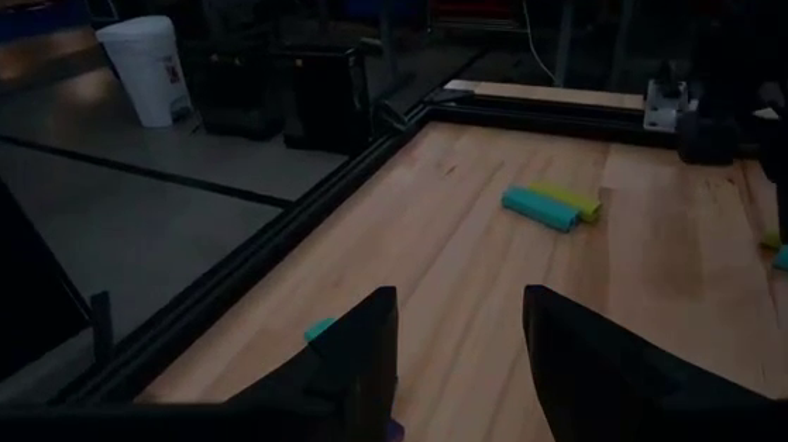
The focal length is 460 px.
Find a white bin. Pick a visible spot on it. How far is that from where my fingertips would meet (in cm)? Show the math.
Where the fingertips would meet: at (462, 306), depth: about 11.0 cm
White bin: at (137, 40), depth: about 273.4 cm
Ahead = object depth - fingertip depth = 273.4 - 11.0 = 262.4 cm
Right of the fingertips: about -172.3 cm
Down from the fingertips: about -115.0 cm
Straight-line distance = sqrt(ahead^2 + right^2 + down^2) = sqrt(262.4^2 + (-172.3)^2 + (-115.0)^2) = 334.3 cm
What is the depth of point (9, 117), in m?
3.36
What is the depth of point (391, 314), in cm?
9.1
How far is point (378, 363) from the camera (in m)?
0.08
